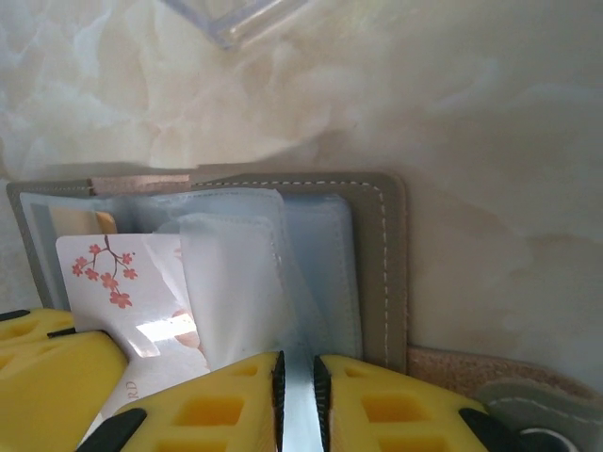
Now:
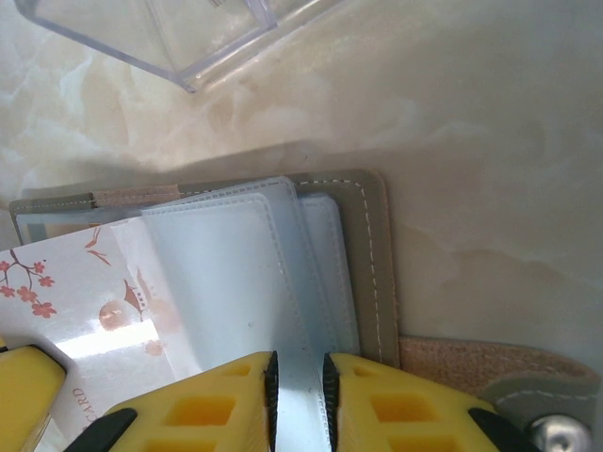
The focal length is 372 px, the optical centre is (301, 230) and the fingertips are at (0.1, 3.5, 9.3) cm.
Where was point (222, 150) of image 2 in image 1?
[257, 116]
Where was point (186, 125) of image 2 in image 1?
[216, 88]
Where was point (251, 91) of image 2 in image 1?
[294, 48]
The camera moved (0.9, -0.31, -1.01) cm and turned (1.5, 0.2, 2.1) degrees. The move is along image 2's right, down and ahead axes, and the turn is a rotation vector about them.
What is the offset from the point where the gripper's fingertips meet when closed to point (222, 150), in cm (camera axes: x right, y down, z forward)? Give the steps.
In image 1: (257, 116)
Lens distortion: small
Corrected for the turn = (257, 116) rotated by (-1.5, -0.2, -2.1) degrees = (252, 128)
Shift in x = 252 - 222 = 30 px
Pixels from centre = 252 - 301 = -49 px
Depth = (focal length · move right - pixels from centre · move ahead) / shift = (372 · 0.9 - (-49) · (-1.01)) / 30 = (334.8 - 49.49) / 30 = 285.31 / 30 = 9.5 cm
Right of the camera = (x - centre x) · depth / focal length = (222 - 301) · 9.5 / 372 = -2.0 cm
Down from the camera = (y - centre y) · depth / focal length = (150 - 230) · 9.5 / 372 = -2.0 cm
From the fingertips = (right, down, depth) - fingertips = (-2.0, -2.0, 9.5) - (0.1, 3.5, 9.3) = (-2.1, -5.5, 0.2) cm
Between the fingers? no
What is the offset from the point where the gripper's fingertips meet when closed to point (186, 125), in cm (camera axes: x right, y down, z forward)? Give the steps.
In image 1: (216, 88)
Lens distortion: small
Corrected for the turn = (216, 88) rotated by (-1.5, -0.2, -2.1) degrees = (211, 102)
Shift in x = 211 - 186 = 25 px
Pixels from centre = 211 - 301 = -90 px
Depth = (focal length · move right - pixels from centre · move ahead) / shift = (372 · 0.9 - (-90) · (-1.01)) / 25 = (334.8 - 90.9) / 25 = 243.9 / 25 = 9.8 cm
Right of the camera = (x - centre x) · depth / focal length = (186 - 301) · 9.8 / 372 = -3.0 cm
Down from the camera = (y - centre y) · depth / focal length = (125 - 230) · 9.8 / 372 = -2.8 cm
From the fingertips = (right, down, depth) - fingertips = (-3.0, -2.8, 9.8) - (0.1, 3.5, 9.3) = (-3.1, -6.3, 0.5) cm
Between the fingers? no
